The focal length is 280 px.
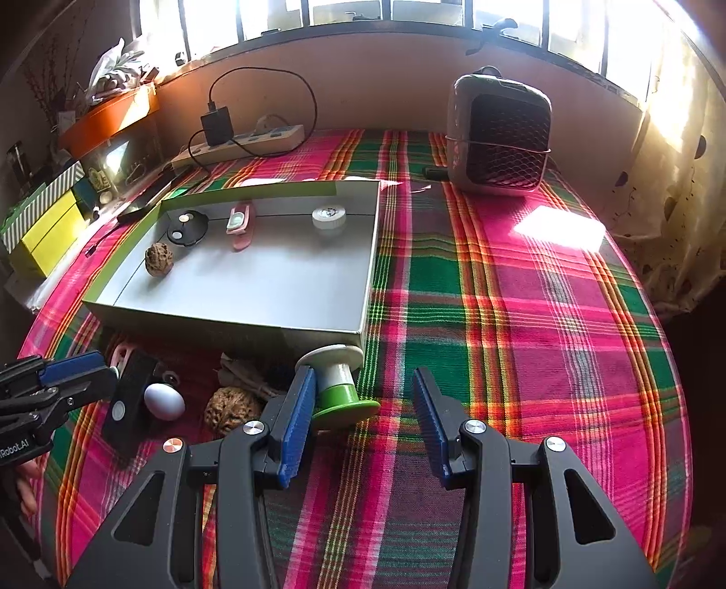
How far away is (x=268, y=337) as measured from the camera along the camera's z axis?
13.5cm

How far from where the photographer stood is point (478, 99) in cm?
18.8

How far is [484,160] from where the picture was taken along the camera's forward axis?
23.0 cm

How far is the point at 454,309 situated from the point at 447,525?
0.13 meters

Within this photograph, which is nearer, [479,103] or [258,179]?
[479,103]

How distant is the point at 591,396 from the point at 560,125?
0.50 meters

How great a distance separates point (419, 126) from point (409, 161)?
0.567ft

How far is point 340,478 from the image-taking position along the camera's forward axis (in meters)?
0.11

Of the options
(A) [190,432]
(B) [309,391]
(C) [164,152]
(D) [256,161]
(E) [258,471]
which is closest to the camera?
(E) [258,471]

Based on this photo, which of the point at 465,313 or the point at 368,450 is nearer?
the point at 368,450

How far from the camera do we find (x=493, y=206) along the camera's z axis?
0.841 feet

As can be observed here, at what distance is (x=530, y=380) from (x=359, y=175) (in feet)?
0.90

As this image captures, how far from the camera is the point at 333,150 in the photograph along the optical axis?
366mm

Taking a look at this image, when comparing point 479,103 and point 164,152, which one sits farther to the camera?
point 164,152

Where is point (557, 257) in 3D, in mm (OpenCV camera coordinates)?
(178, -42, 206)

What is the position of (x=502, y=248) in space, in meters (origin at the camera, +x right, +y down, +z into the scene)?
(0.119, -0.046, 0.212)

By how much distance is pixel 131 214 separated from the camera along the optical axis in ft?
0.95

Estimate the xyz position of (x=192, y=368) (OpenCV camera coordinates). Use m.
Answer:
(-0.108, 0.041, 0.152)

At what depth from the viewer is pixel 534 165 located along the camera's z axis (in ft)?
0.74

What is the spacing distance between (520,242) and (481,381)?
14.7 cm

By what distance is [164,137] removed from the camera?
1.491 feet

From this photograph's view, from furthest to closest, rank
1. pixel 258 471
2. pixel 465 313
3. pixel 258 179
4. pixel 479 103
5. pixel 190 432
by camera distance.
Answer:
1. pixel 258 179
2. pixel 479 103
3. pixel 465 313
4. pixel 190 432
5. pixel 258 471

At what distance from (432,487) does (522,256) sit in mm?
191
